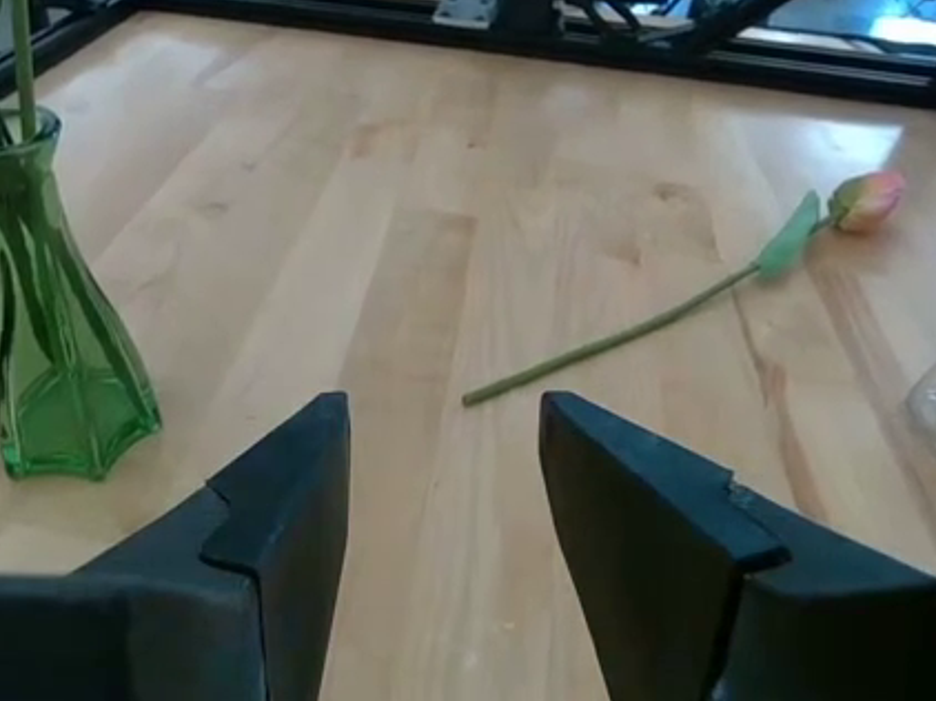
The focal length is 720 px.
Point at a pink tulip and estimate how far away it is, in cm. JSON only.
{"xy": [868, 194], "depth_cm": 43.0}
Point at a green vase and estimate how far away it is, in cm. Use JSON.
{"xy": [65, 371], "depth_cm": 25.2}
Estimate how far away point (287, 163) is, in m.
0.466
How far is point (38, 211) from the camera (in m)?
0.220
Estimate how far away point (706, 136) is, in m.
0.541
